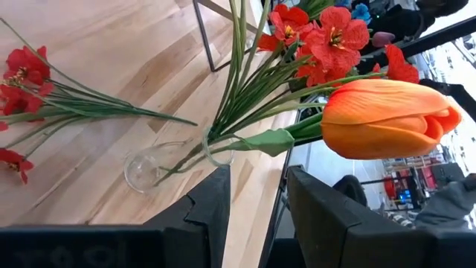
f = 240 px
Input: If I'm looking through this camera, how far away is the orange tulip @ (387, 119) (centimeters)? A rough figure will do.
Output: Approximately 8 cm.
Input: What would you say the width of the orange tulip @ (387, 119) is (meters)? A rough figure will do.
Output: 0.03 m
